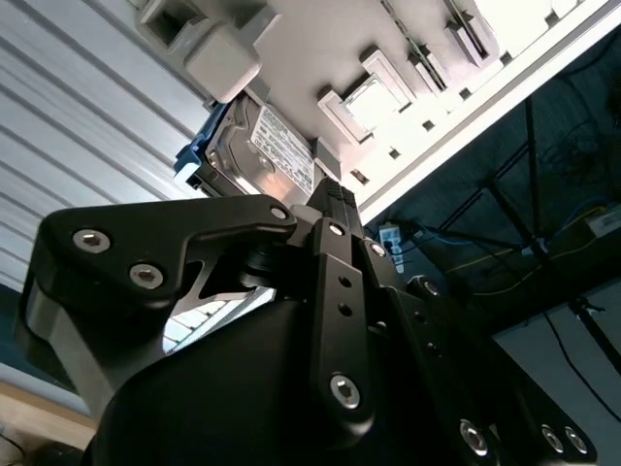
What's the camera's distance to the point at 58,82? (Unit: inches) Round it. Spell it out.
thirteen inches

What's the camera's distance to the point at 423,253? (Unit: inches) Round it. Spell it out.
fifty-eight inches

What's the camera's distance to the point at 543,221? (Unit: inches) Round it. Spell it out.
fifty-five inches

What's the camera's distance to the point at 278,86? (Unit: inches) Round it. Spell it out.
thirteen inches

